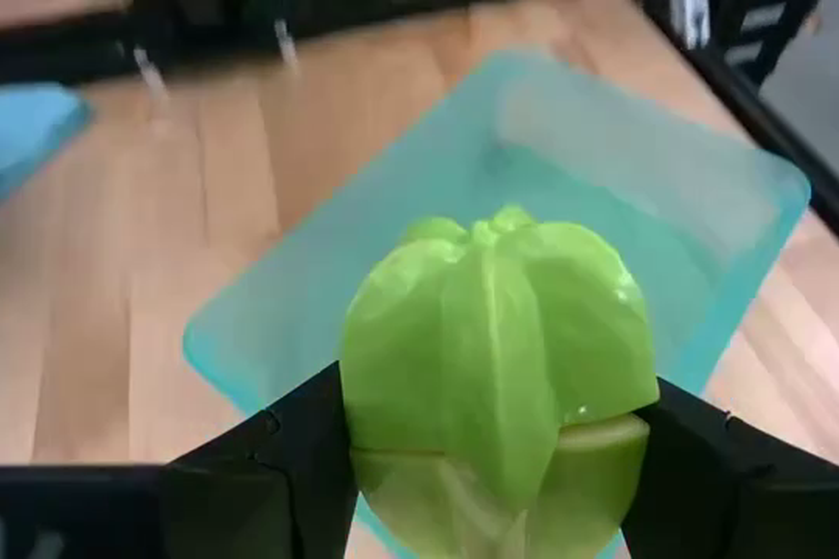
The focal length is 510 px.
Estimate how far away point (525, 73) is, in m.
0.30
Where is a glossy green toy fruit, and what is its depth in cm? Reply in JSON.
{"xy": [499, 343], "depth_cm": 6.8}
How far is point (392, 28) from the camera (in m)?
0.42
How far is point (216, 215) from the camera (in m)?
0.33
